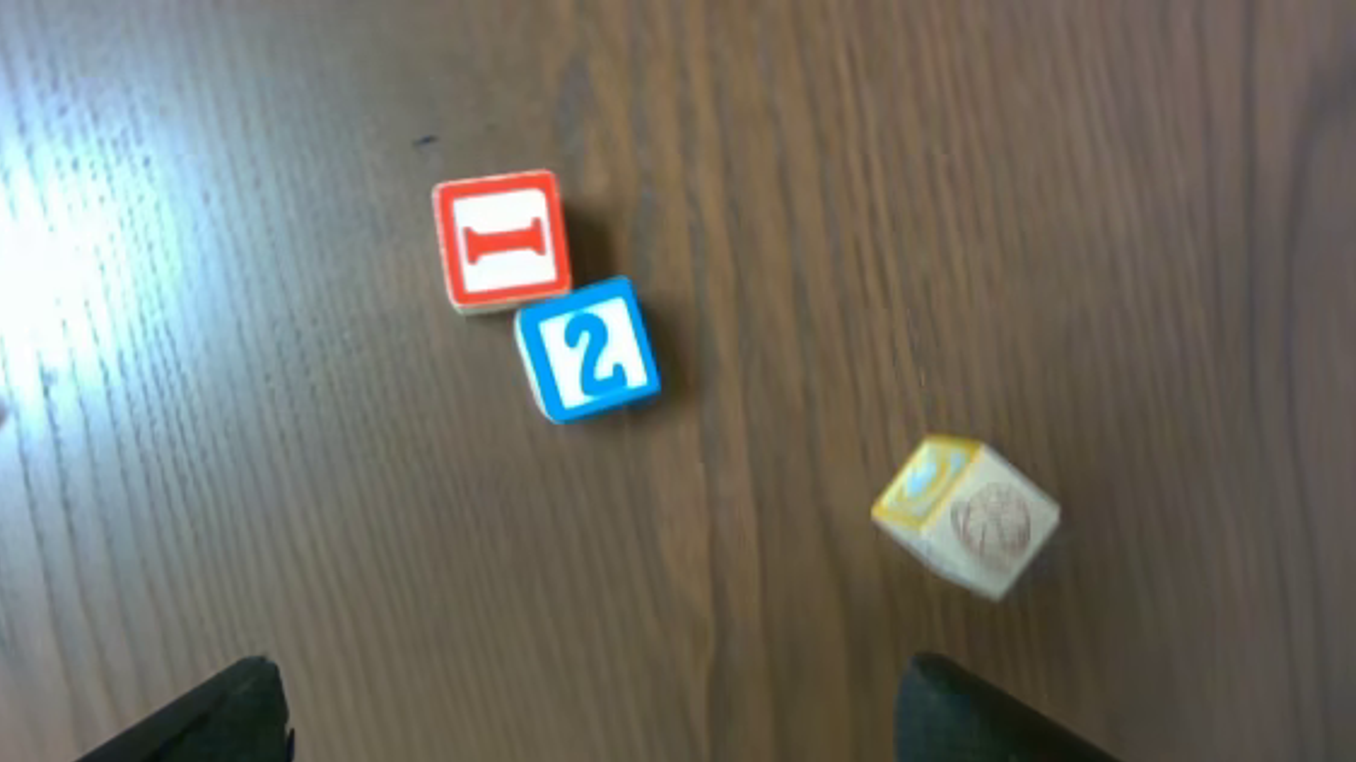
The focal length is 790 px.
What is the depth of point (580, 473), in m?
0.226
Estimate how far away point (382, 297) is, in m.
0.218
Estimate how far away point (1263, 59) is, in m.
0.240
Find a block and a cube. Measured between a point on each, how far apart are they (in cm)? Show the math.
Block: at (966, 514), depth ≈ 20.8 cm
Cube: at (495, 213), depth ≈ 18.9 cm
Offset across the image ≈ 14.4 cm
Depth offset = 20.8 - 18.9 = 1.9 cm
Distance = sqrt(offset across the image^2 + depth offset^2) = sqrt(14.4^2 + 1.9^2) = 14.5 cm
